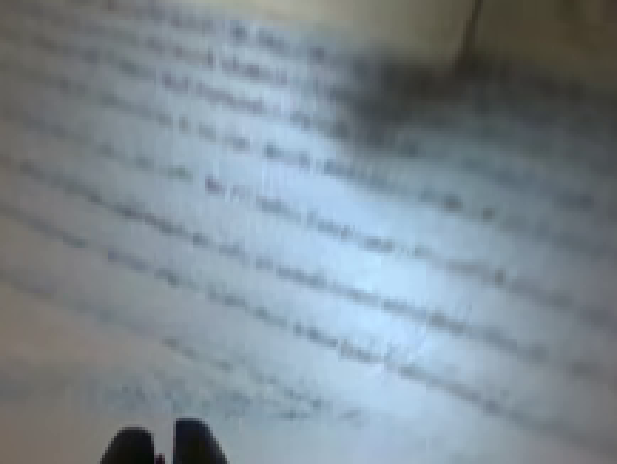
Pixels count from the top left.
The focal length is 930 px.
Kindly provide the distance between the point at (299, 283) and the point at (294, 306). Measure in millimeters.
4 mm.
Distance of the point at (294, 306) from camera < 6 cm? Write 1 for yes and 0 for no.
0
